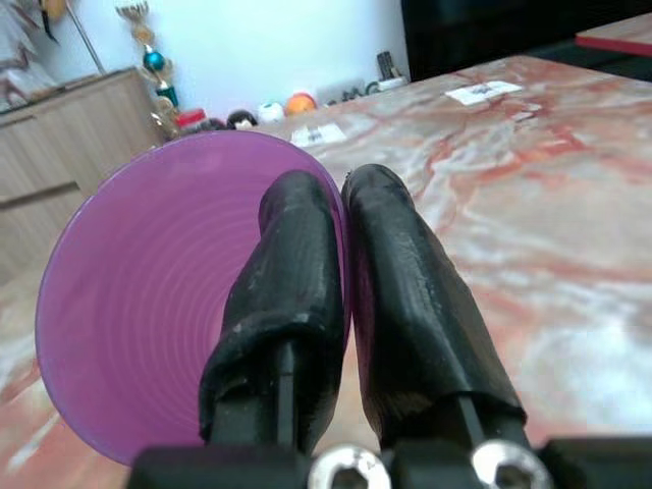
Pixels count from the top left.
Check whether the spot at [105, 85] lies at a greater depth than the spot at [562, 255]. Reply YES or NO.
YES
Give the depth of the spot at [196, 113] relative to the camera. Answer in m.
Roughly 1.219 meters from the viewpoint.
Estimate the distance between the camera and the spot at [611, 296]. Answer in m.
That's 0.250 meters.
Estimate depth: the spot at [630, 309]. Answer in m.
I'd estimate 0.238 meters.
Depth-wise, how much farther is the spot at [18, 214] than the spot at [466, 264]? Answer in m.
The gap is 0.629 meters.
